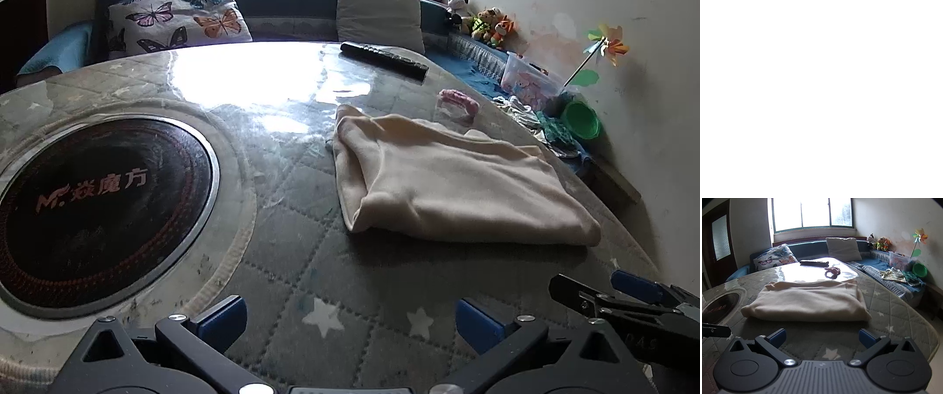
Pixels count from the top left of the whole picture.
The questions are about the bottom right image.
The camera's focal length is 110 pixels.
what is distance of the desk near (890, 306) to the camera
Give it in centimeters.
From where the picture was taken, the desk near (890, 306) is about 23.4 centimeters away.
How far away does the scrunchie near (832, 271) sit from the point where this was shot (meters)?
The distance from the camera to the scrunchie near (832, 271) is 0.415 meters.
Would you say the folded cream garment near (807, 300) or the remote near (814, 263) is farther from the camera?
Of the folded cream garment near (807, 300) and the remote near (814, 263), the camera is farther from the remote.
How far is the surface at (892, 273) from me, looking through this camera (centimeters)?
The distance from the camera to the surface at (892, 273) is 122.8 centimeters.
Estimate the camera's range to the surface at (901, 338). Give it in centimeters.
In this image, the depth of the surface at (901, 338) is roughly 15.4 centimeters.
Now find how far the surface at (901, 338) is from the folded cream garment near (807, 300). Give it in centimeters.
The folded cream garment near (807, 300) and the surface at (901, 338) are 20.1 centimeters apart.
